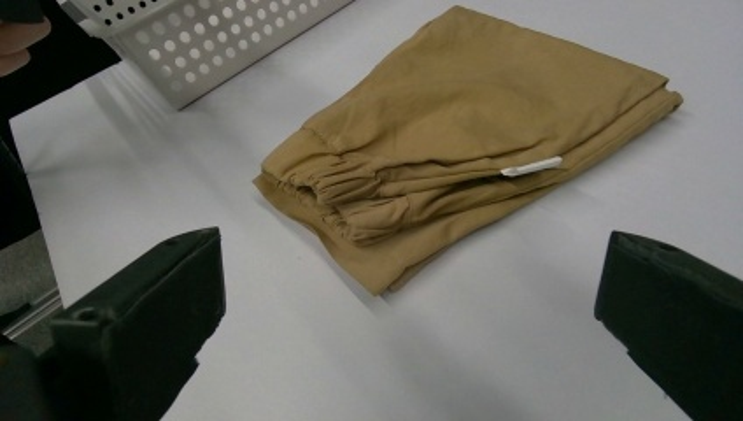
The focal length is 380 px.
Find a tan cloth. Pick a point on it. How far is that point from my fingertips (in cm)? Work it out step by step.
Where the fingertips would meet: at (401, 232), depth ≈ 11.2 cm
Tan cloth: at (488, 99), depth ≈ 24.4 cm
Ahead = object depth − fingertip depth = 24.4 − 11.2 = 13.2 cm
Right of the fingertips ≈ 6.6 cm
Down from the fingertips ≈ -7.8 cm
Distance = √(ahead² + right² + down²) = √(13.2² + 6.6² + (-7.8)²) = 16.7 cm
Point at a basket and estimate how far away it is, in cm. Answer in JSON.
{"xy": [191, 41], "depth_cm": 33.5}
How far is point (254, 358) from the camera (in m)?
0.20
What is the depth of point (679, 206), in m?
0.20
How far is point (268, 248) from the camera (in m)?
0.24
